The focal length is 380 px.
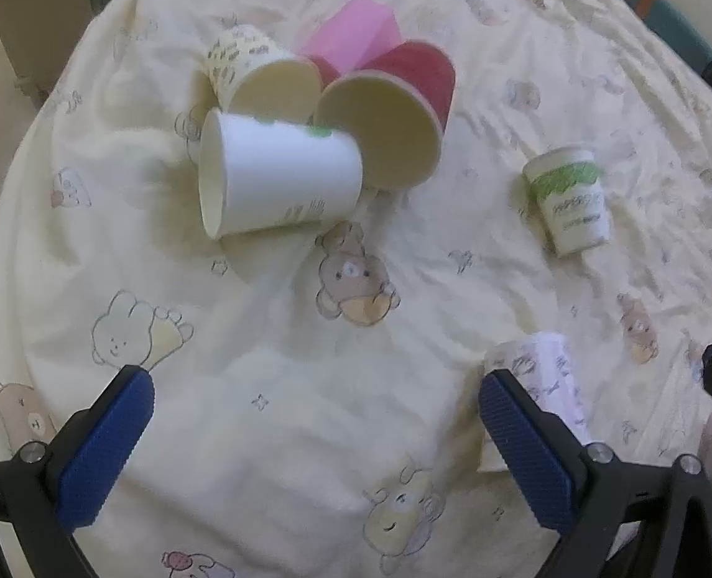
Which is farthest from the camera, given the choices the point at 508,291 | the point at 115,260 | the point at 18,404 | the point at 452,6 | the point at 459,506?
the point at 452,6

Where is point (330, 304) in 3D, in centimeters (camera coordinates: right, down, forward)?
(-1.5, 0.9, 22.4)

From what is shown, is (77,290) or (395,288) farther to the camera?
(395,288)

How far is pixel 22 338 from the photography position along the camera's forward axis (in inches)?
5.21

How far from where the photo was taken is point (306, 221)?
0.22 metres

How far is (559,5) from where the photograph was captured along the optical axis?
0.54m

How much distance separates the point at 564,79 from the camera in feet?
1.31

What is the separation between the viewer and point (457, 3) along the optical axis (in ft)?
1.33

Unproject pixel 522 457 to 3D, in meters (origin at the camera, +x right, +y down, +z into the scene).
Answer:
(0.043, 0.043, 0.085)

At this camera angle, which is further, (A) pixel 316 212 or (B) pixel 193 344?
(A) pixel 316 212

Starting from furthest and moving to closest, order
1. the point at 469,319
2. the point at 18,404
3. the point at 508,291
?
the point at 508,291 → the point at 469,319 → the point at 18,404

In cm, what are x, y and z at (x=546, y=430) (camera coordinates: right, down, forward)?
(4.7, 3.5, 8.1)

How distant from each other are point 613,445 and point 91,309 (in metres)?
0.37

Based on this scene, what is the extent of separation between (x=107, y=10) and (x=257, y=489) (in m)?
0.35

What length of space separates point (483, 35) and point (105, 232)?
18.53 inches

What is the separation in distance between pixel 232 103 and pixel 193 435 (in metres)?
0.18

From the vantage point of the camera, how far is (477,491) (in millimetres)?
205

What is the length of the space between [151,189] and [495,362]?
232mm

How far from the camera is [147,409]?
10.1 cm

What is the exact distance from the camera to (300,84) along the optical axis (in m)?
0.21

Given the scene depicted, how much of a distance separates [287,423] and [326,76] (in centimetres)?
23.2

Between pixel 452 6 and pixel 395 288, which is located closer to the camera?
pixel 395 288

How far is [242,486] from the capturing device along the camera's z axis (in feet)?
0.48
